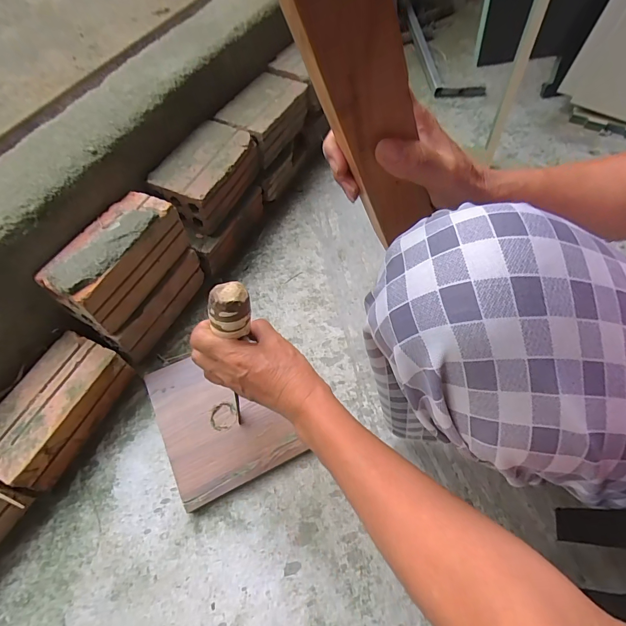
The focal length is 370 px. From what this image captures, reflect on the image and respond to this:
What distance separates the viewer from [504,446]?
0.193 meters

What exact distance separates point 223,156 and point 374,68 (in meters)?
0.417

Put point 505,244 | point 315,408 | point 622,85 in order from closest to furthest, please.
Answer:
point 505,244
point 315,408
point 622,85

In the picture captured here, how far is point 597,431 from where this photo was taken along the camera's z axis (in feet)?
0.604

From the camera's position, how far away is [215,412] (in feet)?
1.589

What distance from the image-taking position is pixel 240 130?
0.594 metres

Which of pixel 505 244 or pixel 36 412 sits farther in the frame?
pixel 36 412

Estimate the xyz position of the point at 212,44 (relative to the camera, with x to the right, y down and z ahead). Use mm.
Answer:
(-160, -424, 588)

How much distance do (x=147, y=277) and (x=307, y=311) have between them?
0.238 m

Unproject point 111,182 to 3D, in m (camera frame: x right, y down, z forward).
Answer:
(-0.260, -0.169, 0.481)

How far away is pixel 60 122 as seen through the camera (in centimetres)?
47.8

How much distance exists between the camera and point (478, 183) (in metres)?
0.269

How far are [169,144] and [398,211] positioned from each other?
1.408 ft

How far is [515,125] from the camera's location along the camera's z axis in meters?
0.894

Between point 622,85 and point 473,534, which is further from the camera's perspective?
point 622,85

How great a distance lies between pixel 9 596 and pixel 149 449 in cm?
19.1

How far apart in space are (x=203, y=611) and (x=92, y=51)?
87.6 centimetres

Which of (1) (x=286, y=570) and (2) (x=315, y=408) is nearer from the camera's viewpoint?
(2) (x=315, y=408)

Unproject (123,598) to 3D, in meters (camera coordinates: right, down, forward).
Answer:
(-0.205, 0.309, 0.402)

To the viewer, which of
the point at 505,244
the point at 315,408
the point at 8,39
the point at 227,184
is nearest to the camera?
the point at 505,244

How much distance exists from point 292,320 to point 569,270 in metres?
0.441

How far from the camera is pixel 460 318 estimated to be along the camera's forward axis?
16.7cm

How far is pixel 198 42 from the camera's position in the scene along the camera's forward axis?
58.5cm
